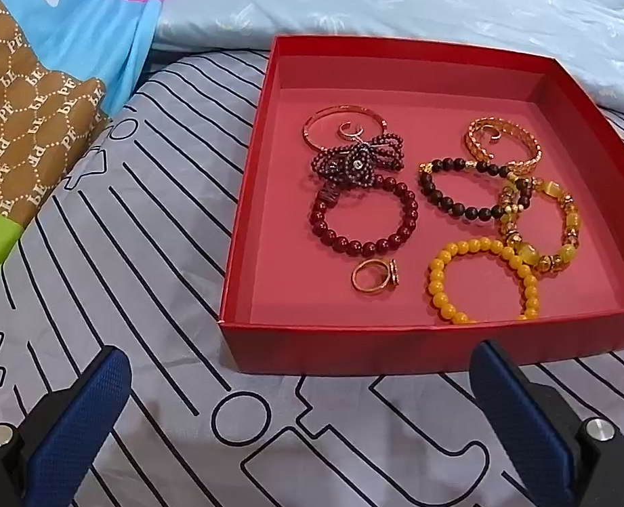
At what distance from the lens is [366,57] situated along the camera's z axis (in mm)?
299

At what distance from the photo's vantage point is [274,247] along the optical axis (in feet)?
0.738

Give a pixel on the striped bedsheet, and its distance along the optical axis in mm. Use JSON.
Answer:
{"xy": [296, 493], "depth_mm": 151}

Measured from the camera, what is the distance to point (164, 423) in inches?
6.58

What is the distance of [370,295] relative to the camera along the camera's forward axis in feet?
0.679

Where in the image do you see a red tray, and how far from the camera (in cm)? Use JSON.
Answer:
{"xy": [431, 345], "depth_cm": 15.3}

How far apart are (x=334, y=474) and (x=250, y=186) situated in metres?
0.138

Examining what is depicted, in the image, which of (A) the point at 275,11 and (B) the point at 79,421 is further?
(A) the point at 275,11

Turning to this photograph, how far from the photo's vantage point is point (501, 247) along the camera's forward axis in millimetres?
218

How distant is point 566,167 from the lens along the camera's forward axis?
0.268 m

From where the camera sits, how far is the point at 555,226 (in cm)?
23.4

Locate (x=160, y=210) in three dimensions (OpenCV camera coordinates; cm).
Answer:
(-9.2, -2.6, 24.2)

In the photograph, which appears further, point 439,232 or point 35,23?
point 35,23

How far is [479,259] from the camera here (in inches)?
8.63

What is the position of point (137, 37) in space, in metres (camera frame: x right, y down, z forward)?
(-0.166, -0.205, 0.335)

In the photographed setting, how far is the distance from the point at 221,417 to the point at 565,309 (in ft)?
0.604

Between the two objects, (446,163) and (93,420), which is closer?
(93,420)

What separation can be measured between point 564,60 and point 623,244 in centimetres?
20.6

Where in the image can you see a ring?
(375, 275)

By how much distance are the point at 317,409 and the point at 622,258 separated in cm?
21.2
